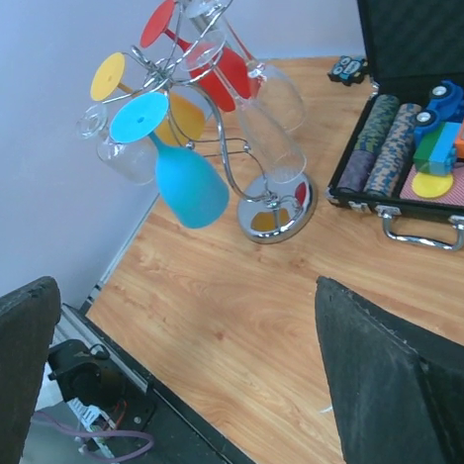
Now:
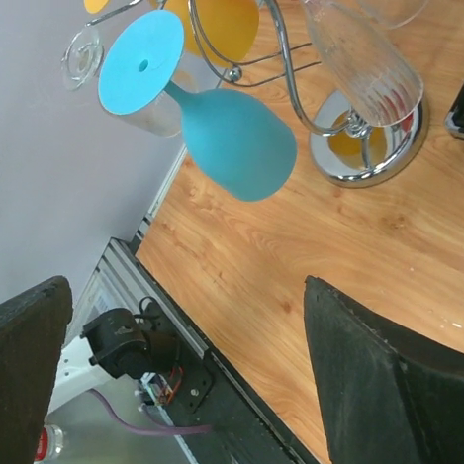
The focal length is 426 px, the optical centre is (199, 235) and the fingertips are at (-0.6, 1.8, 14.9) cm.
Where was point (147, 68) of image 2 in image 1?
[143, 121]
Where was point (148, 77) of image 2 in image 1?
[143, 125]
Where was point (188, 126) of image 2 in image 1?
[163, 164]
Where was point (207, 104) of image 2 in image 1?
[176, 153]
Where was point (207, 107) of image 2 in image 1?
[176, 155]
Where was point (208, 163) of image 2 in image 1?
[173, 192]
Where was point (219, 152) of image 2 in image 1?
[180, 184]
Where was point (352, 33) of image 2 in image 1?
[267, 128]
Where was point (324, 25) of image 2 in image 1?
[250, 119]
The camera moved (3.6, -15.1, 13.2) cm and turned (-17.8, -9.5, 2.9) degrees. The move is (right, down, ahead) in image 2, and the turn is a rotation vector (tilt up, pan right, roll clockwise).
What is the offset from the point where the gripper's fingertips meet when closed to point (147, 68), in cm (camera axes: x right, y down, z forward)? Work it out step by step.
In image 1: (143, 121)
Lens distortion: small
Without the rotation = (143, 121) rotated by (17.8, 9.5, -2.9) degrees = (201, -36)
Parallax in y = -36 - 68 = -104 px
Pixels from centre = -36 - 235 = -271 px
Depth = (focal length * move down - pixels from centre * move ahead) / parallax = (426 * (-15.1) - (-271) * 13.2) / (-104) = (-6432.6 - (-3577.2)) / (-104) = -2855.4 / (-104) = 27.5 cm
Right of the camera = (x - centre x) * depth / focal length = (147 - 199) * 27.5 / 426 = -3.4 cm
Down from the camera = (y - centre y) * depth / focal length = (68 - 235) * 27.5 / 426 = -10.8 cm
Offset = (right, down, depth) - fingertips = (-3.4, -10.8, 27.5) - (-0.6, 1.8, 14.9) = (-2.8, -12.6, 12.6) cm
If I closed now, would that point be between the fingertips? no
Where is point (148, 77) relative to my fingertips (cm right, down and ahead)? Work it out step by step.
In image 1: (143, 125)
Lens distortion: small
Without the rotation = (143, 125) rotated by (17.8, 9.5, -2.9) degrees = (202, -31)
Parallax in y = -31 - 77 = -108 px
Pixels from centre = -31 - 235 = -266 px
Depth = (focal length * move down - pixels from centre * move ahead) / parallax = (426 * (-15.1) - (-266) * 13.2) / (-108) = (-6432.6 - (-3511.2)) / (-108) = -2921.4 / (-108) = 27.1 cm
Right of the camera = (x - centre x) * depth / focal length = (148 - 199) * 27.1 / 426 = -3.2 cm
Down from the camera = (y - centre y) * depth / focal length = (77 - 235) * 27.1 / 426 = -10.1 cm
Offset = (right, down, depth) - fingertips = (-3.2, -10.1, 27.1) - (-0.6, 1.8, 14.9) = (-2.6, -11.9, 12.2) cm
If I closed now, would that point be between the fingertips? no
